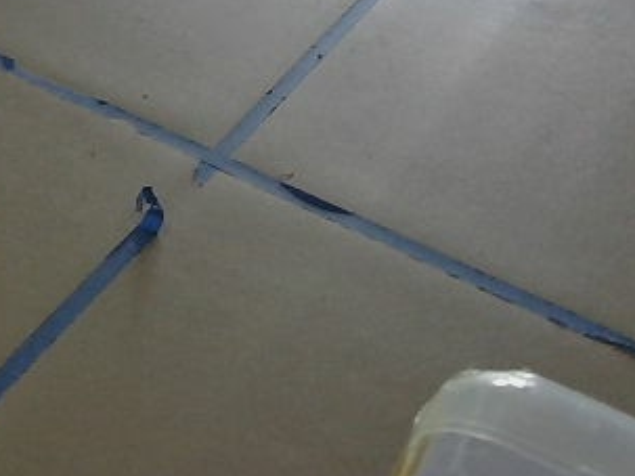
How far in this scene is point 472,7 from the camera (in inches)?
24.39

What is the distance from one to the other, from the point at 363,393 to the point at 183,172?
5.89 inches

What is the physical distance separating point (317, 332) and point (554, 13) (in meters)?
0.31

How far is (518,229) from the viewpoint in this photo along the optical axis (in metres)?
0.48

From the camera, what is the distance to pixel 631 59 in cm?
60.2

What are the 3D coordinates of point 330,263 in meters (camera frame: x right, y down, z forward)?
(0.006, 0.012, 0.453)

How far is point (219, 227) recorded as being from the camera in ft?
1.50

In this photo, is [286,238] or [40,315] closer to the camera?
[40,315]

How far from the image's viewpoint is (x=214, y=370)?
1.316 feet

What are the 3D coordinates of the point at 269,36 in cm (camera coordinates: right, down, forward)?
(-2.8, -11.8, 57.1)

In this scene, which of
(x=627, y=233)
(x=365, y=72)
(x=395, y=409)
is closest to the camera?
(x=395, y=409)

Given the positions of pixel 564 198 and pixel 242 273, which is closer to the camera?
pixel 242 273

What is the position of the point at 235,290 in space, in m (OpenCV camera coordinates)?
(-0.037, 0.023, 0.433)

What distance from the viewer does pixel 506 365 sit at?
42.5 centimetres

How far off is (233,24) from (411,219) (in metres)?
0.18

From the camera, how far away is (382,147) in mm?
514

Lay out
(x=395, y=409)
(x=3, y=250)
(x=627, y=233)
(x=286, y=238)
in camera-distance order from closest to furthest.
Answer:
(x=395, y=409) → (x=3, y=250) → (x=286, y=238) → (x=627, y=233)

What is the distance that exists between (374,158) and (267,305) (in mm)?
118

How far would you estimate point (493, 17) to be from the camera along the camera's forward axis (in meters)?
0.61

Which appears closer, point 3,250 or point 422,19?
point 3,250

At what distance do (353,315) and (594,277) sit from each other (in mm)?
119

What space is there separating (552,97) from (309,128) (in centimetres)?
14.5

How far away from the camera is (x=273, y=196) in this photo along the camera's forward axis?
478 mm
